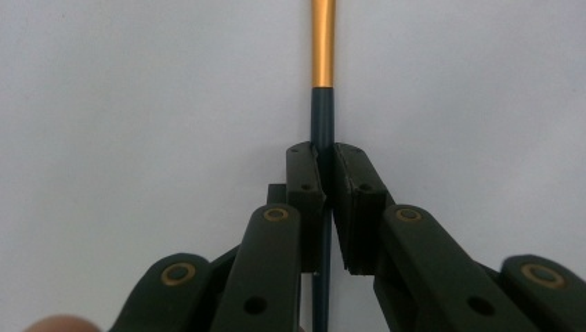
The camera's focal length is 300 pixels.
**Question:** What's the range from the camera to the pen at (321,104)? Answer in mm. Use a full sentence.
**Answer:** The camera's distance to the pen at (321,104) comes out to 102 millimeters.

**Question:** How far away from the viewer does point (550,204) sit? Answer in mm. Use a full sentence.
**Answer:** Relative to the camera, point (550,204) sits at a depth of 112 millimeters.

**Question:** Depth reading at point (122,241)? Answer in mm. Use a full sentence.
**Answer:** The depth of point (122,241) is 118 millimeters.

